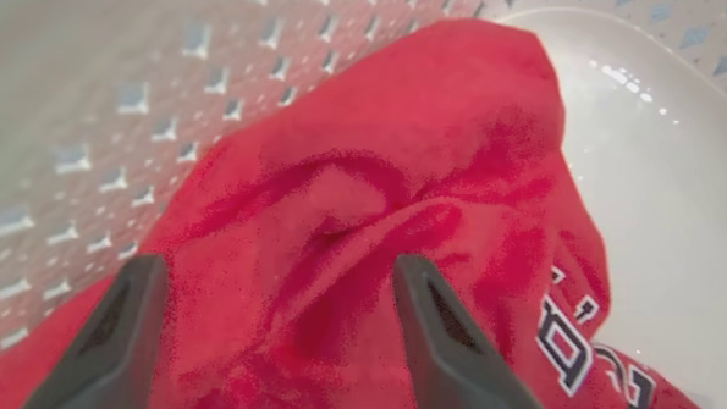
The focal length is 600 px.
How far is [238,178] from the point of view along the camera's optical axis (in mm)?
115

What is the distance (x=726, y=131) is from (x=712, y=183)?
16 millimetres

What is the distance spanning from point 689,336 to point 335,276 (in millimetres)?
117

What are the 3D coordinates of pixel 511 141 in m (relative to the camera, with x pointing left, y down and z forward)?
(-0.032, -0.014, 0.134)

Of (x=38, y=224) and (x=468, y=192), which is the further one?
(x=468, y=192)

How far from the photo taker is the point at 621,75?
0.175 metres

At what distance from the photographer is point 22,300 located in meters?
0.096

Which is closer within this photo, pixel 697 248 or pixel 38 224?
pixel 38 224

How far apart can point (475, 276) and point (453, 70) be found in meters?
0.044

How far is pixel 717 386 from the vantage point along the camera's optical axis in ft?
0.577

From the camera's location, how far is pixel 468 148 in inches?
4.99

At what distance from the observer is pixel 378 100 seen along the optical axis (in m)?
0.123

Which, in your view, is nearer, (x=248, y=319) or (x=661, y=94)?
(x=248, y=319)

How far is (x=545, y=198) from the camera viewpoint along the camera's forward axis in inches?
5.52

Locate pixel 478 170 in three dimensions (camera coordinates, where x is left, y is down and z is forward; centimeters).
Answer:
(-2.4, -0.7, 13.1)

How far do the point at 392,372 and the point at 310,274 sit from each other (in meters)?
0.027

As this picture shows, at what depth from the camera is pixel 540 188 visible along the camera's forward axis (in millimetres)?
140
